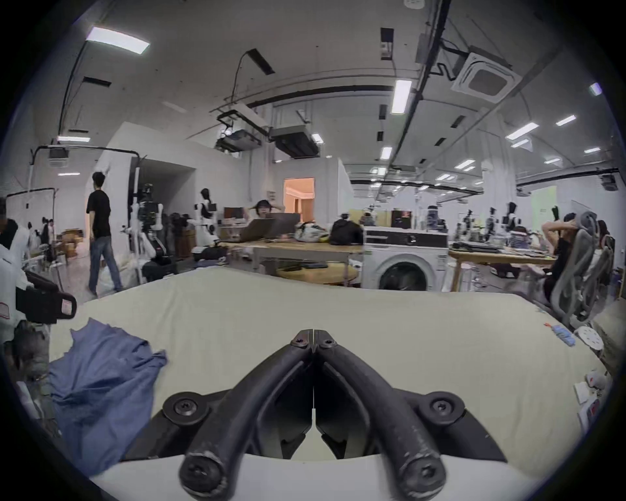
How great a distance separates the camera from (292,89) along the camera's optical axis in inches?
155.86

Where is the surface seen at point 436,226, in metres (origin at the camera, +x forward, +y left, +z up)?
(1.073, -0.842, 0.164)

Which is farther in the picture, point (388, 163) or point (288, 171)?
point (388, 163)

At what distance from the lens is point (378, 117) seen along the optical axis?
18.882 feet

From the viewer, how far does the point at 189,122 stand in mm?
4076

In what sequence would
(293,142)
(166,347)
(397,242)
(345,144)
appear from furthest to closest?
(345,144)
(293,142)
(397,242)
(166,347)

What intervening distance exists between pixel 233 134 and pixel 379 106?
199.63 inches

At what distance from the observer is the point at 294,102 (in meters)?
4.950

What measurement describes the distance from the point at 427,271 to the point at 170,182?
6.188m

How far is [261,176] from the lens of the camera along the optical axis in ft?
18.710

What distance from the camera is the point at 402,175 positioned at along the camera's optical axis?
7.459 meters

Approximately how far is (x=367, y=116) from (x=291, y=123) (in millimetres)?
2939

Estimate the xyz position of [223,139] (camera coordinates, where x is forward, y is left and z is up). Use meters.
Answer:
(4.521, 2.704, 3.345)

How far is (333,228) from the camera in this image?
4.140 ft

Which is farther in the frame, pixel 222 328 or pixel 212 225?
pixel 212 225

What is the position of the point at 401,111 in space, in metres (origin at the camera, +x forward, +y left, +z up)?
(3.015, -1.943, 3.064)

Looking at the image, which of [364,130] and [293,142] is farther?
[364,130]

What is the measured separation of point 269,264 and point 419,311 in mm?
1375

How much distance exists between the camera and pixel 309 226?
130.0cm

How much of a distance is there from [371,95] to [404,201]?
4296 mm

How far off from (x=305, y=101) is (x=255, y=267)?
615.4cm

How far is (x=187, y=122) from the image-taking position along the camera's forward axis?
4023mm

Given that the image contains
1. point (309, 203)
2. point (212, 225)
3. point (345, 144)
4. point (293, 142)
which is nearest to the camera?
point (212, 225)
